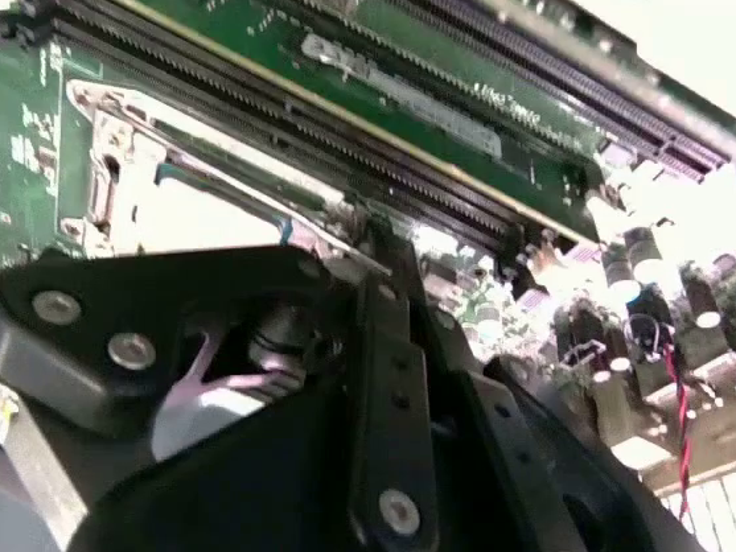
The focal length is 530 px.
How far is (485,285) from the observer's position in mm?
172

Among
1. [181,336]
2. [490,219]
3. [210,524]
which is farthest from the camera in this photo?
[490,219]

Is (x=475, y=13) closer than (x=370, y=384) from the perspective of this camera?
No

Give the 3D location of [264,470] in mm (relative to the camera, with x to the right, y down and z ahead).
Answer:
(-14, 26, 69)

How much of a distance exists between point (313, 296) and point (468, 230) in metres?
0.06

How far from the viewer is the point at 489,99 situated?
0.423 feet

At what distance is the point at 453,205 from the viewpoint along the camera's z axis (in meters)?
0.15

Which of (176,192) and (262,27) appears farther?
(176,192)

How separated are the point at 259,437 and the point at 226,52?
0.226ft

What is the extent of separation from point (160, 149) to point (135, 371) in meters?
0.09

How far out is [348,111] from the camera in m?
0.10

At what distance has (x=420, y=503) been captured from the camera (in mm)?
67

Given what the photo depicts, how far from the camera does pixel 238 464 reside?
68 mm

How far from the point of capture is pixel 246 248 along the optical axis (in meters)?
0.11

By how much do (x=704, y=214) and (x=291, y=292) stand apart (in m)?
0.11

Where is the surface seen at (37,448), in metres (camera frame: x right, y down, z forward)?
(-0.045, 0.024, 0.068)

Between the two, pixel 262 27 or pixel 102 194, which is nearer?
pixel 262 27

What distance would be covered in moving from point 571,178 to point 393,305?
0.05 metres

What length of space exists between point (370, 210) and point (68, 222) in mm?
111

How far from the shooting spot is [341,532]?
0.203 ft

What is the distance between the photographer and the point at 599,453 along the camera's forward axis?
10.5 centimetres

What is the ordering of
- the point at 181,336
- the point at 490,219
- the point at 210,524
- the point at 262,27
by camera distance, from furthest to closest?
the point at 490,219 → the point at 262,27 → the point at 181,336 → the point at 210,524

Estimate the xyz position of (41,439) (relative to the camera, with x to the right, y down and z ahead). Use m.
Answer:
(-0.044, 0.022, 0.067)
